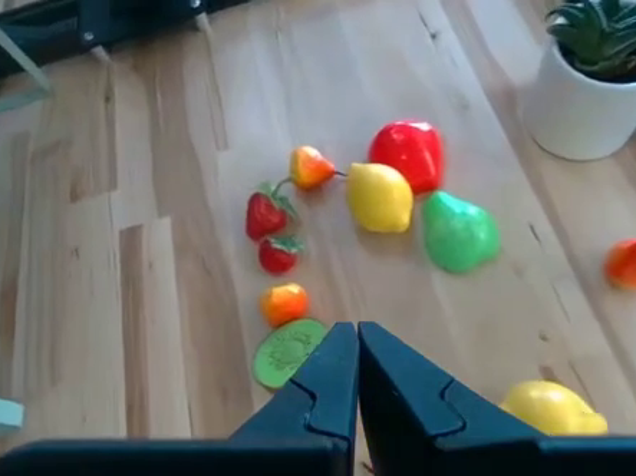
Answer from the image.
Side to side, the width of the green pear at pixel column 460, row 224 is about 48 mm.
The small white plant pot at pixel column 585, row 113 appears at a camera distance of 290 mm.
